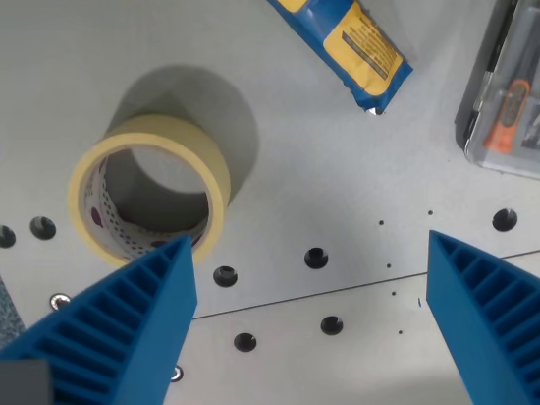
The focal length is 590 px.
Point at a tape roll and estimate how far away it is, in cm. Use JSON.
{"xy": [120, 241], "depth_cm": 40.0}
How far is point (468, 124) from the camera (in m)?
0.397
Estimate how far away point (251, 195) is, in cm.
42.3
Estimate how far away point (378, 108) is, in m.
0.371
